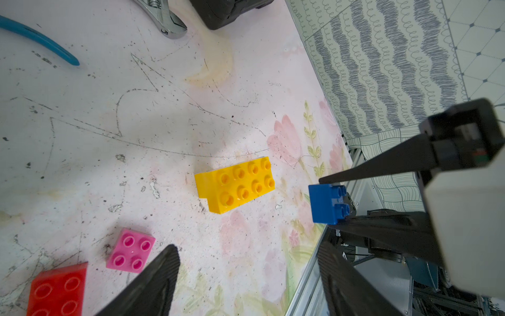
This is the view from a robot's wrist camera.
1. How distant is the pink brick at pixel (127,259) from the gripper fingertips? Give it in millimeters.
147 mm
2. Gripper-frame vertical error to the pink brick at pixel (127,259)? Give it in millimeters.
75 mm down
